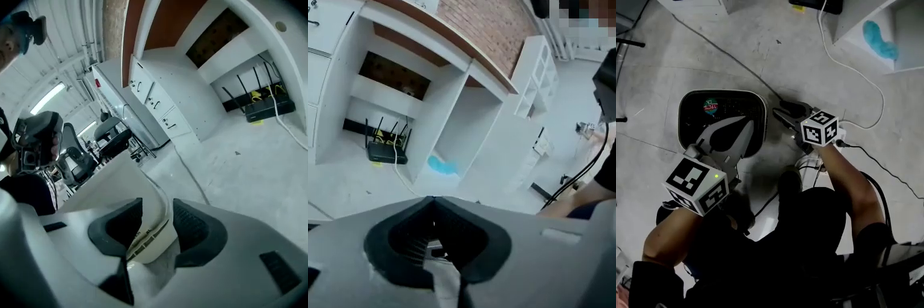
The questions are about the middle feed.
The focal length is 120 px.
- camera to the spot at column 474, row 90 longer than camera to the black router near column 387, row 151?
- yes
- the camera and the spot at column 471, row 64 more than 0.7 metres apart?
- no
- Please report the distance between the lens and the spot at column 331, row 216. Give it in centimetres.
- Maybe 23.1 centimetres.
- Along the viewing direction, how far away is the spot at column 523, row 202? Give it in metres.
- Roughly 1.251 metres from the viewpoint.
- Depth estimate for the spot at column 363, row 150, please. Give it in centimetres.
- Approximately 60.6 centimetres.
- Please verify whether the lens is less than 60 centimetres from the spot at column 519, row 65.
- no
